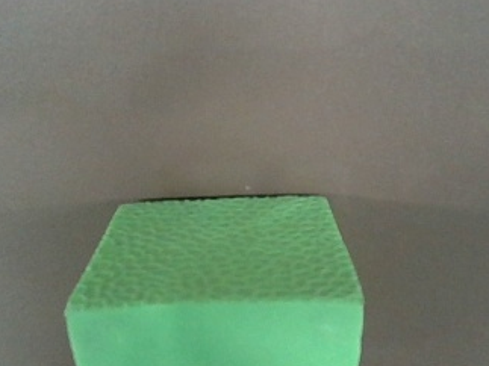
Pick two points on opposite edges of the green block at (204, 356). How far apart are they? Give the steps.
Physical span ≈ 5.9 cm
Endpoints: (76, 361), (359, 350)
Apparent span = √((359 − 76)² + (361 − 350)²) = 283 px
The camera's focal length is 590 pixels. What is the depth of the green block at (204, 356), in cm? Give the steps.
Depth = focal length × physical span ÷ apparent span = 590 × 5.9 ÷ 283 = 12.3 cm
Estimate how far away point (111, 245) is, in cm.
14.2
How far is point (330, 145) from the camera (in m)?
0.167
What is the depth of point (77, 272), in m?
0.190
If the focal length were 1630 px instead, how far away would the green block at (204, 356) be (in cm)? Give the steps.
Depth = focal length × physical span ÷ apparent span = 1630 × 5.9 ÷ 283 = 34.0 cm
